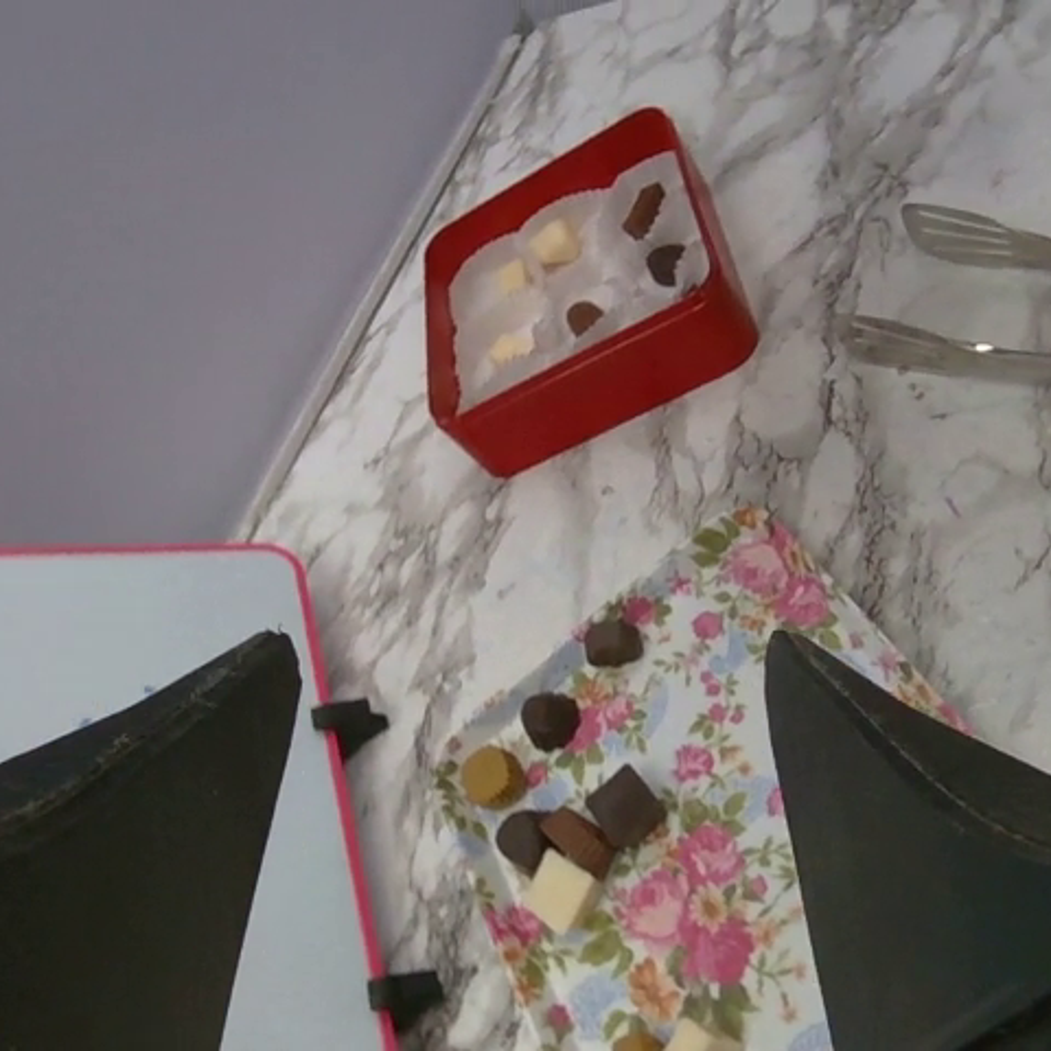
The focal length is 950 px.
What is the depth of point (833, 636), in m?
0.416
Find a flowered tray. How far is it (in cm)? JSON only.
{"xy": [690, 946], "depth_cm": 38.1}
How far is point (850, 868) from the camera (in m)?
0.106
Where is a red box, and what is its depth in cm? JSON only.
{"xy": [690, 340], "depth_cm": 50.3}
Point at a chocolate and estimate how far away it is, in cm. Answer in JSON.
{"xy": [625, 809], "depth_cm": 40.4}
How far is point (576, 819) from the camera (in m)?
0.412
